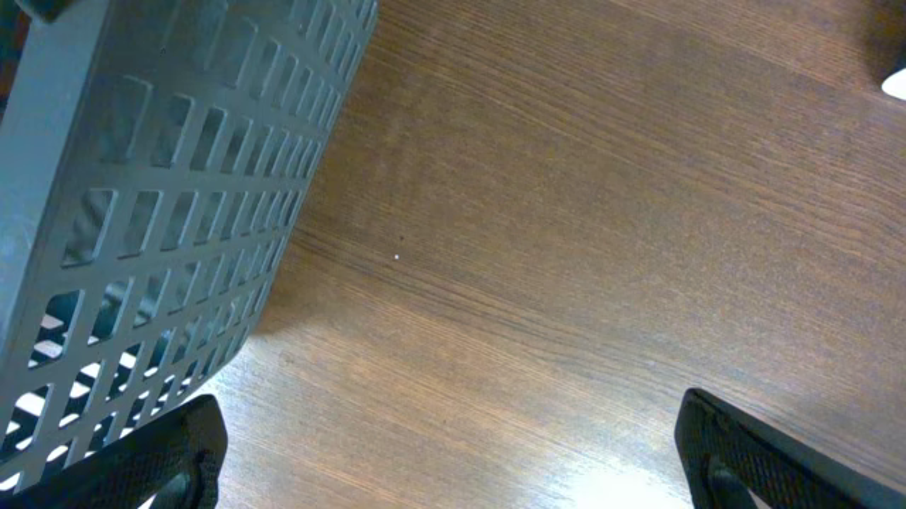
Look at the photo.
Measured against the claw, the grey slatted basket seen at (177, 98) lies left.
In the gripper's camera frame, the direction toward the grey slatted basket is up.
